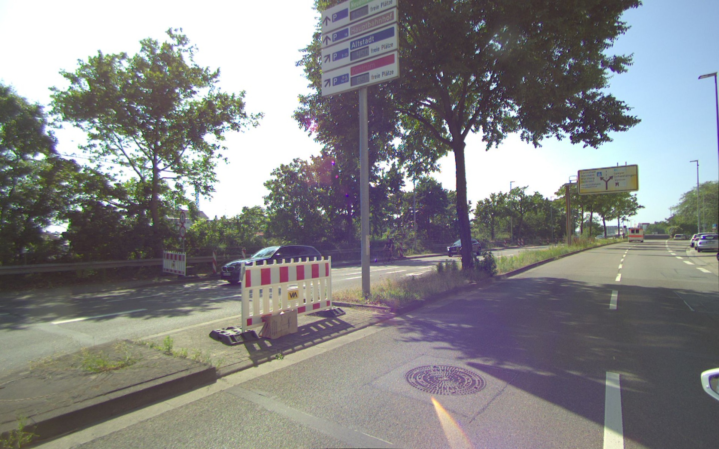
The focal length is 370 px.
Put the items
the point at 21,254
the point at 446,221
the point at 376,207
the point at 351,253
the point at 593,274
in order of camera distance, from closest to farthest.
1. the point at 593,274
2. the point at 21,254
3. the point at 351,253
4. the point at 376,207
5. the point at 446,221

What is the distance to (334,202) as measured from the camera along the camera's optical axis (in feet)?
105

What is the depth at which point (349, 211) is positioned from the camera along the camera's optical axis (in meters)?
31.9

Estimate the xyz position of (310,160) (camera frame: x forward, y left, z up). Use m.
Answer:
(32.51, 4.59, 5.69)

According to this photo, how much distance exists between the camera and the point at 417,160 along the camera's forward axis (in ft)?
56.9

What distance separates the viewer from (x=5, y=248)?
14498 mm

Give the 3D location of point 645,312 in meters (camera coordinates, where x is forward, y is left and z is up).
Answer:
(7.06, -5.43, -1.57)

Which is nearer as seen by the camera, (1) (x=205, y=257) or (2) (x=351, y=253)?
(1) (x=205, y=257)

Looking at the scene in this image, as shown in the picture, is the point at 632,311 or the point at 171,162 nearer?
the point at 632,311

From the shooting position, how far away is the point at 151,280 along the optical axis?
15071 mm

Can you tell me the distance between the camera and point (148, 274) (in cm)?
1655

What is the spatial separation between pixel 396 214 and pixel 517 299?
34.4 metres

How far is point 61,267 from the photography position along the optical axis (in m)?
15.2

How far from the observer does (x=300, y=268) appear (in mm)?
6565

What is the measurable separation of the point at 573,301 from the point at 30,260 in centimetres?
1841

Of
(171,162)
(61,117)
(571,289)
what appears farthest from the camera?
(171,162)

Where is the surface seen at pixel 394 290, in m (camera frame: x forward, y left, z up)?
(8.67, -0.77, -1.44)

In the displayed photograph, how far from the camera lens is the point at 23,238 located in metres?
15.5

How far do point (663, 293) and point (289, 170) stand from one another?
24.0 metres

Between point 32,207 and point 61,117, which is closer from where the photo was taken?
point 32,207

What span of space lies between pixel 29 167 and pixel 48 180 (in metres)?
0.84

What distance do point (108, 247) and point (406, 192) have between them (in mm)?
31142

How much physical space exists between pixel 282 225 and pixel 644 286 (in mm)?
23939
